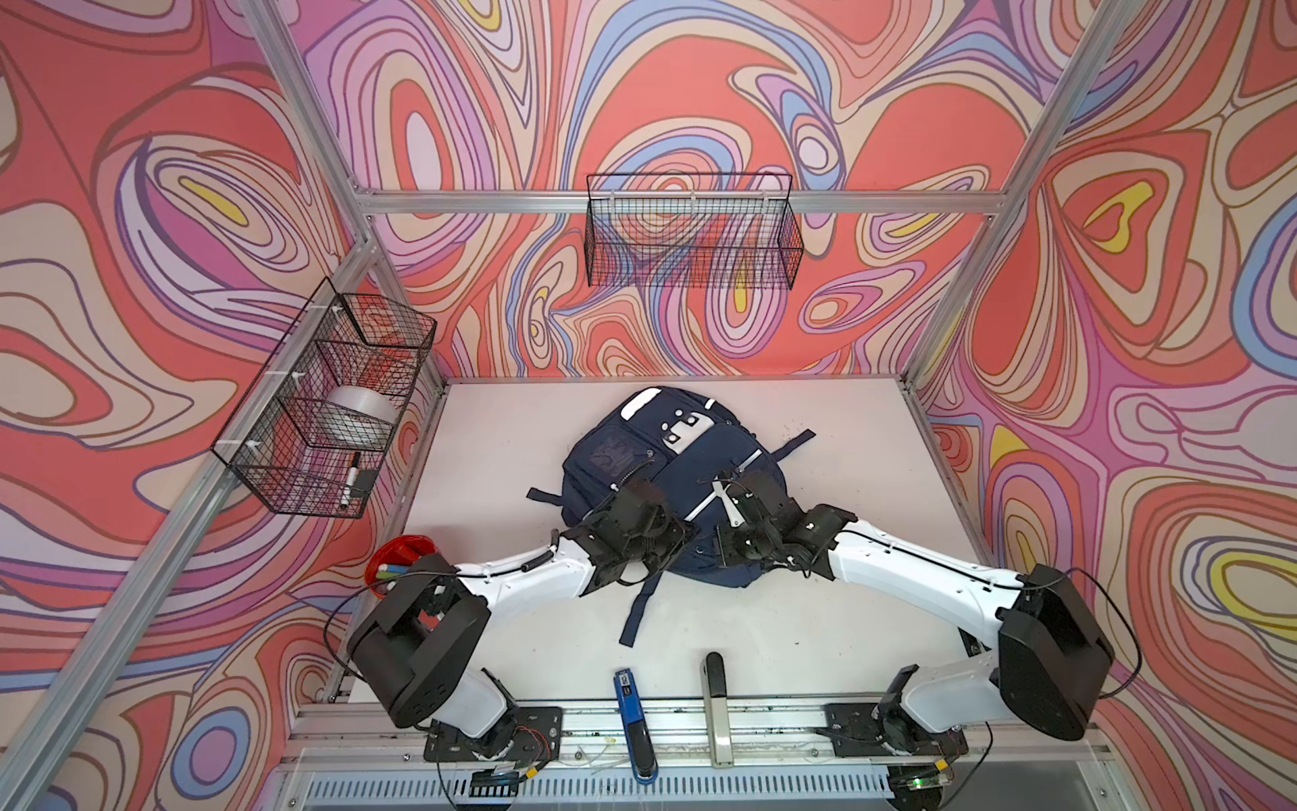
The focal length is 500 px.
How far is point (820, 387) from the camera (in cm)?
129.0
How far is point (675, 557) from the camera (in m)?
0.790
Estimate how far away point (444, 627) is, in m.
0.437
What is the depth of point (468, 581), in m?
0.477
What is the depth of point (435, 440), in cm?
111.4
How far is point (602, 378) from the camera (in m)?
1.285
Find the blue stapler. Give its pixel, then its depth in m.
(628, 700), 0.740 m
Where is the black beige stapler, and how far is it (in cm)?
(713, 666), 76.2 cm
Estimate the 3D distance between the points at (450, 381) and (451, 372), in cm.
2.5
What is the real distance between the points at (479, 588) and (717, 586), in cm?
50.4
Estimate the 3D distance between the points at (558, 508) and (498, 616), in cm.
49.2
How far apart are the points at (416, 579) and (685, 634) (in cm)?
51.9
